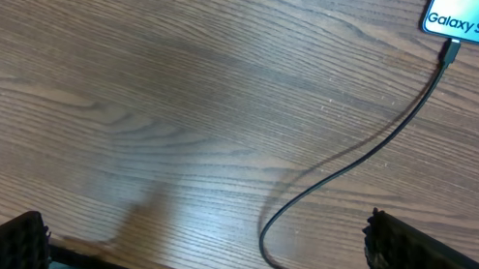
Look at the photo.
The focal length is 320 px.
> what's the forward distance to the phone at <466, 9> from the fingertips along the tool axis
About 24.1 centimetres along the axis.
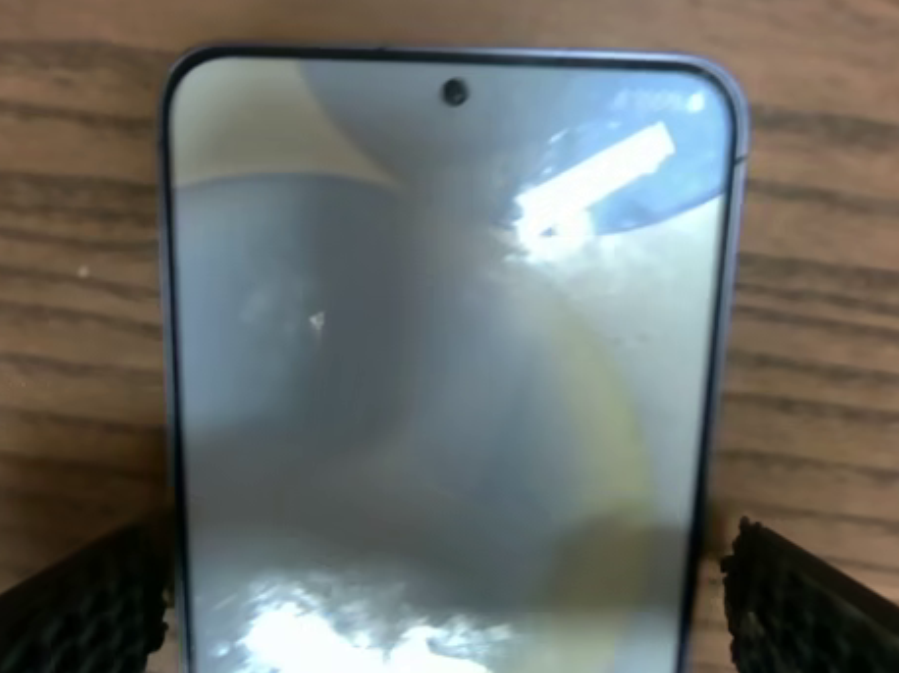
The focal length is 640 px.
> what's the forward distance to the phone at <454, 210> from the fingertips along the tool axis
About 1.5 centimetres along the axis.
